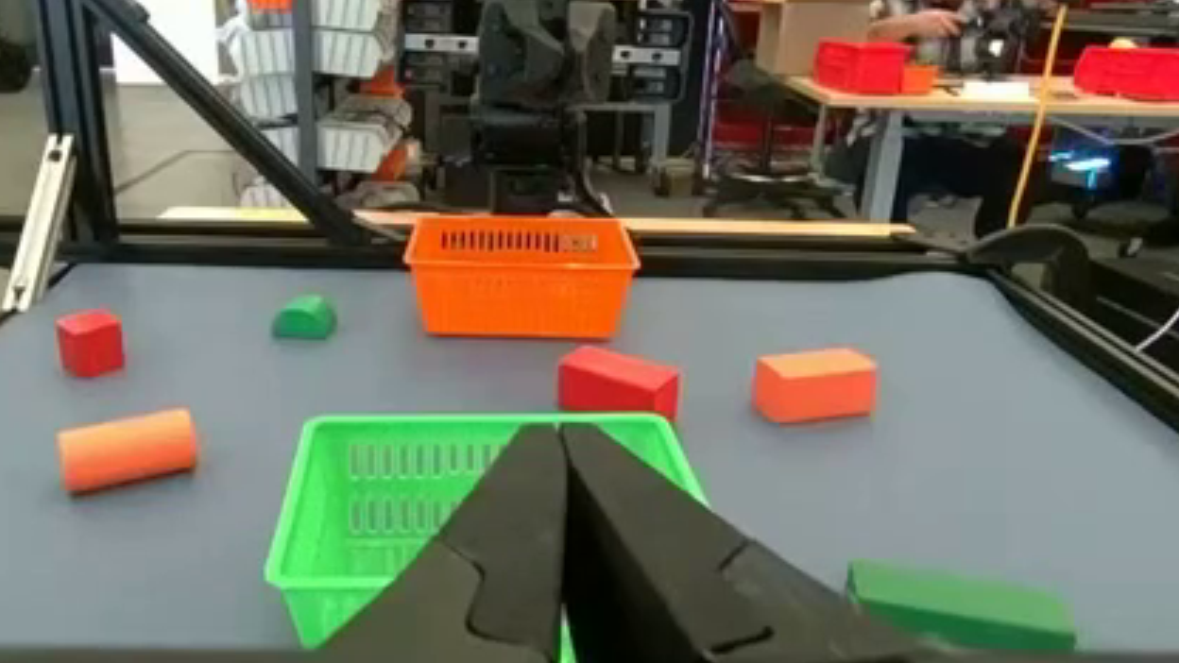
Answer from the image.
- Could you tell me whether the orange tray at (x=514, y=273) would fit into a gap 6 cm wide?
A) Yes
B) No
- B
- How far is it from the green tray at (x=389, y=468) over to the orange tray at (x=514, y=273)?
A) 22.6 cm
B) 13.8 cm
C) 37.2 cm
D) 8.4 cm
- A
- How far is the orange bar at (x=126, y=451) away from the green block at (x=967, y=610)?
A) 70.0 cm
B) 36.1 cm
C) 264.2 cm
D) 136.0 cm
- B
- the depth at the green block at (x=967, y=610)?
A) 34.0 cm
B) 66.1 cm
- A
